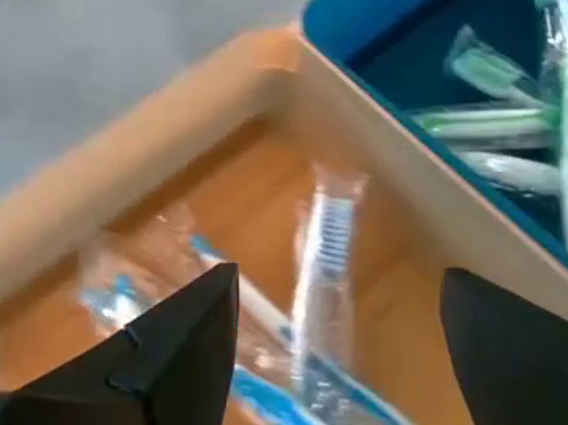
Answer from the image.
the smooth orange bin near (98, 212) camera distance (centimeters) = 22.7
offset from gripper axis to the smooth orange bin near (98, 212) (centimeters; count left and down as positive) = +9.6, +2.4
